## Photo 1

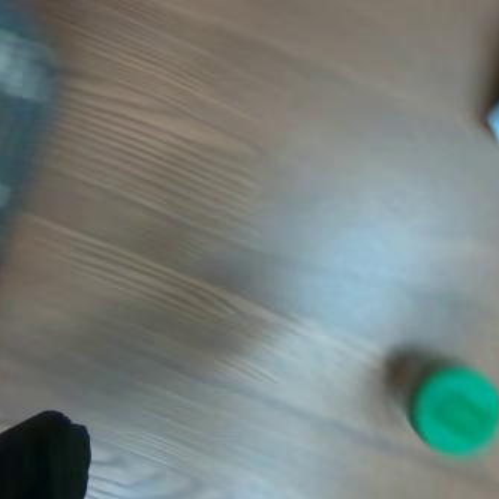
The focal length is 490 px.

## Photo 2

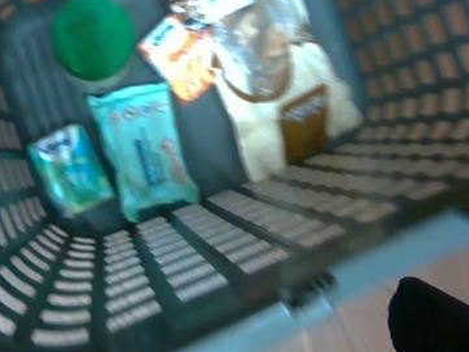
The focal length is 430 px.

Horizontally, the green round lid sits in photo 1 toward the right.
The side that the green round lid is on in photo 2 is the left.
